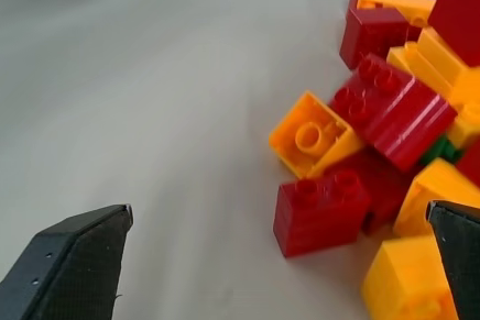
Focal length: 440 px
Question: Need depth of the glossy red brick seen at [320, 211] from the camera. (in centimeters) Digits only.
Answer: 15.1

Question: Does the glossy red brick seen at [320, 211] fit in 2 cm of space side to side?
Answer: no

